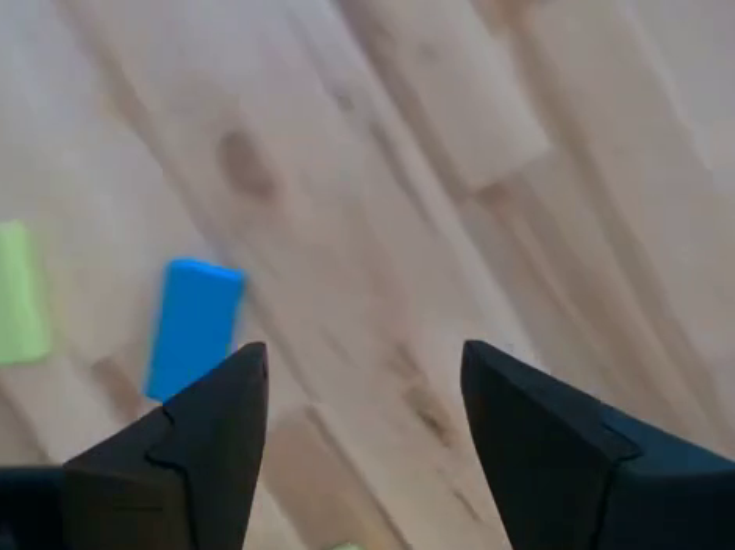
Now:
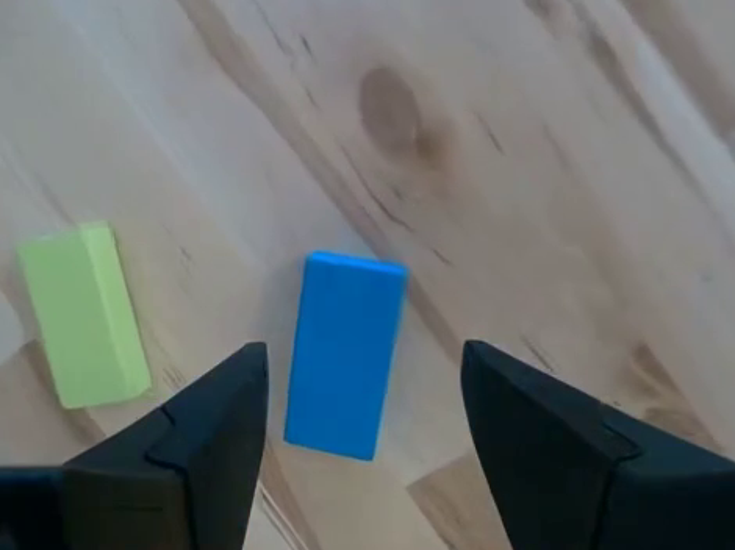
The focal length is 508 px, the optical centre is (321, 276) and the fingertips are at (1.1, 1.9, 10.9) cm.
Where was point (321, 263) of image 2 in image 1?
[178, 266]
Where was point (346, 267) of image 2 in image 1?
[200, 273]
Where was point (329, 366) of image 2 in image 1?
[181, 342]
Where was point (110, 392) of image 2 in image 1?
[15, 354]
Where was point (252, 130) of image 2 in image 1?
[139, 164]
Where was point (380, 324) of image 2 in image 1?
[220, 313]
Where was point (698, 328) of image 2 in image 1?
[439, 335]
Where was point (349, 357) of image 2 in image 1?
[196, 336]
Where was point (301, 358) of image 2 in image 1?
[164, 337]
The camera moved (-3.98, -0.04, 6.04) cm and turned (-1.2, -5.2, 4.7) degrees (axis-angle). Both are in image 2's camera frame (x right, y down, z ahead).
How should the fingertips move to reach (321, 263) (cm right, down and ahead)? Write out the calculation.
Match in image 1: (178, 266)
Lens distortion: small
Corrected for the turn = (178, 266) rotated by (1.2, 5.2, -4.7) degrees = (226, 265)
Disparity in x = 226 - 321 = -95 px
Pixels from centre = 226 - 321 = -95 px
Depth = (focal length * move right - pixels from centre * move ahead) / disparity = (508 * (-3.98) - (-95) * 6.04) / (-95) = (-2021.84 - (-573.8)) / (-95) = -1448.04 / (-95) = 15.2 cm
Right of the camera = (x - centre x) * depth / focal length = (321 - 321) * 15.2 / 508 = 0.0 cm
Down from the camera = (y - centre y) * depth / focal length = (263 - 276) * 15.2 / 508 = -0.4 cm
Offset = (right, down, depth) - fingertips = (0.0, -0.4, 15.2) - (1.1, 1.9, 10.9) = (-1.1, -2.3, 4.3) cm
Between the fingers? no
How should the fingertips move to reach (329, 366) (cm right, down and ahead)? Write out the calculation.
Match in image 1: (181, 342)
Lens distortion: small
Corrected for the turn = (181, 342) rotated by (1.2, 5.2, -4.7) degrees = (235, 339)
Disparity in x = 235 - 329 = -94 px
Pixels from centre = 235 - 321 = -86 px
Depth = (focal length * move right - pixels from centre * move ahead) / disparity = (508 * (-3.98) - (-86) * 6.04) / (-94) = (-2021.84 - (-519.44)) / (-94) = -1502.4 / (-94) = 16.0 cm
Right of the camera = (x - centre x) * depth / focal length = (329 - 321) * 16.0 / 508 = 0.3 cm
Down from the camera = (y - centre y) * depth / focal length = (366 - 276) * 16.0 / 508 = 2.8 cm
Offset = (right, down, depth) - fingertips = (0.3, 2.8, 16.0) - (1.1, 1.9, 10.9) = (-0.8, 0.9, 5.1) cm
Between the fingers? no
